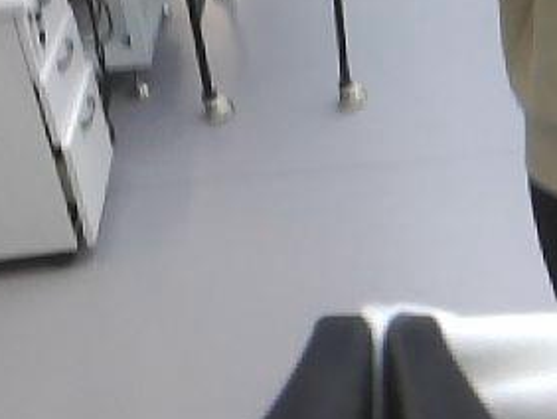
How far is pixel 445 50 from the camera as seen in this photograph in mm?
2764

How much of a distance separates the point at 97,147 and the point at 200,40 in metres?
0.457

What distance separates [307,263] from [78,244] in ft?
1.610

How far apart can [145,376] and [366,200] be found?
0.652m

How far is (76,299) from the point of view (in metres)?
2.037

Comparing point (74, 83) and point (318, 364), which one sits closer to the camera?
point (318, 364)

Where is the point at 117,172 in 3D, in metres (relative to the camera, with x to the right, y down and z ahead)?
(-0.388, -0.091, 2.423)

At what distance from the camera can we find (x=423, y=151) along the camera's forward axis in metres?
2.334

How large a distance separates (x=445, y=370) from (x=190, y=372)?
1747 mm

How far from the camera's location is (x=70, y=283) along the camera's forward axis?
82.04 inches

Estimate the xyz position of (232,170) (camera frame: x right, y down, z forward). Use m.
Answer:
(-0.111, -0.093, 2.368)

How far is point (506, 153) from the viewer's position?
2.282 metres

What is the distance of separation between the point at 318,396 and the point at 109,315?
1924 mm

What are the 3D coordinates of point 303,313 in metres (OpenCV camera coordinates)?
(0.049, 0.199, 1.908)

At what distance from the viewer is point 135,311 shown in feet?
6.505

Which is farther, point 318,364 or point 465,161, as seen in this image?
point 465,161

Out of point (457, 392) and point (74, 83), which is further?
point (74, 83)

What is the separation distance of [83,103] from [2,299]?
1.505 feet

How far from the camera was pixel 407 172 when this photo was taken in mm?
2263

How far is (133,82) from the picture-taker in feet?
9.166

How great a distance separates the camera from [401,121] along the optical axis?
2.461 m
